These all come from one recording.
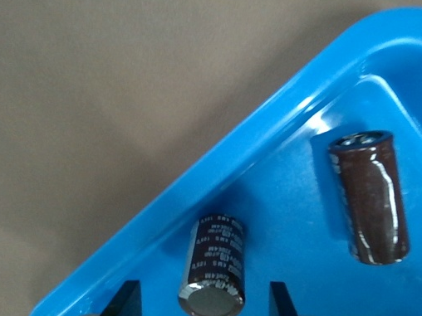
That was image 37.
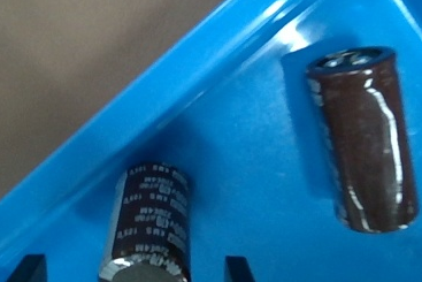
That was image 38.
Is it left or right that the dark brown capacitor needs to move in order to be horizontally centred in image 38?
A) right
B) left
B
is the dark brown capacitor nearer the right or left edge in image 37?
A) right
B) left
A
